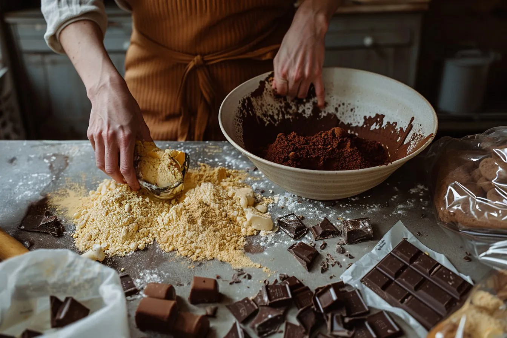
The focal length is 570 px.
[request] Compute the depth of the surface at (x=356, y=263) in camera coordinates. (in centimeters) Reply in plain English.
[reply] The z-distance from the camera to the surface at (x=356, y=263) is 73.1 cm.
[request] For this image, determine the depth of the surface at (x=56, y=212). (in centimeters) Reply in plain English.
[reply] The camera sees the surface at (x=56, y=212) at a depth of 83.0 cm.
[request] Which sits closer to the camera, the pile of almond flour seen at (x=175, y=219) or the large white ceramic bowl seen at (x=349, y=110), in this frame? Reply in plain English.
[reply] In this photo, of the pile of almond flour seen at (x=175, y=219) and the large white ceramic bowl seen at (x=349, y=110), the one closer to the camera is the pile of almond flour.
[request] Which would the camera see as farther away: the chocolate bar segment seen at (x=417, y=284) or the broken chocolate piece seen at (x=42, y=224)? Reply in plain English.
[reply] Between the chocolate bar segment seen at (x=417, y=284) and the broken chocolate piece seen at (x=42, y=224), the more distant from the lens is the broken chocolate piece.
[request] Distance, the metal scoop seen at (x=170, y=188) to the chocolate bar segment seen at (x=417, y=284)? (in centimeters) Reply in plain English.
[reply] The direct distance between the metal scoop seen at (x=170, y=188) and the chocolate bar segment seen at (x=417, y=284) works out to 35.5 cm.
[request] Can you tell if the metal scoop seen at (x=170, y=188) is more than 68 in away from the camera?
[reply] No
